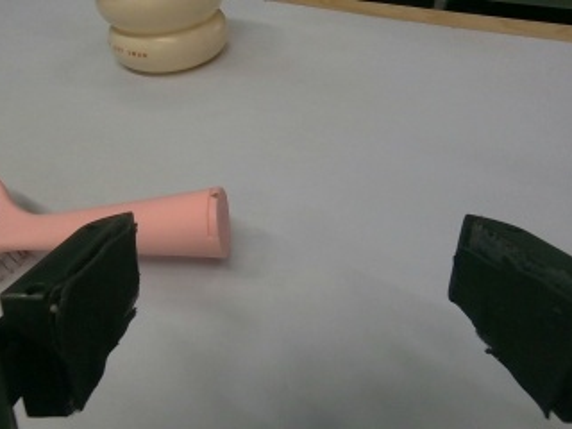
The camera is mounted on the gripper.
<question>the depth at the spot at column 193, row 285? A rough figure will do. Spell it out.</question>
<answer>Seventeen centimetres</answer>
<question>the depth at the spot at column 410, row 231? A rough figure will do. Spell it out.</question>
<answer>Nineteen centimetres</answer>
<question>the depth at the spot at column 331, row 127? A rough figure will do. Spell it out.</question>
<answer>Twenty-six centimetres</answer>
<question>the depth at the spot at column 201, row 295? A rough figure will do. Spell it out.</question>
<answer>Seventeen centimetres</answer>
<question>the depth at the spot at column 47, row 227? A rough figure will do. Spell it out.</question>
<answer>Sixteen centimetres</answer>
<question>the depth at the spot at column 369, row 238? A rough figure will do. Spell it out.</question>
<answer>Nineteen centimetres</answer>
